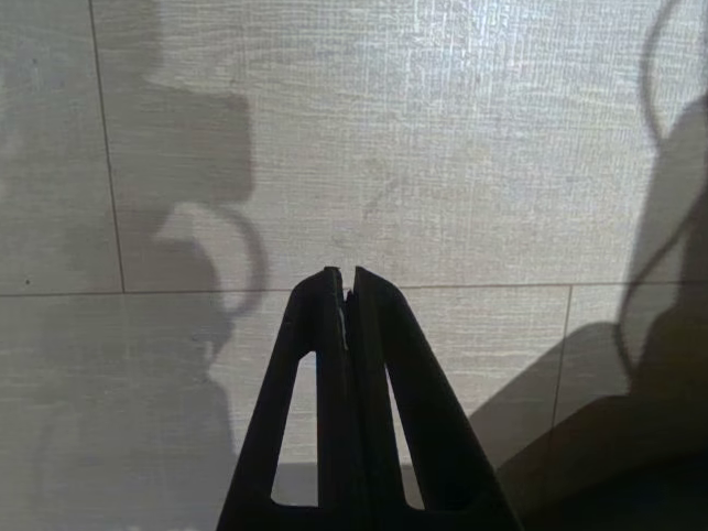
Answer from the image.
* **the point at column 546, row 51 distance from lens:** 17 inches.
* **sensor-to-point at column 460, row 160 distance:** 17 inches.
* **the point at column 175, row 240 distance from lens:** 17 inches.
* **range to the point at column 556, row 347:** 19 inches.
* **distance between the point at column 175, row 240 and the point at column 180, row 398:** 4 inches.
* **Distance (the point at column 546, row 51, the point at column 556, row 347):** 7 inches.
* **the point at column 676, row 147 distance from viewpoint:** 17 inches.
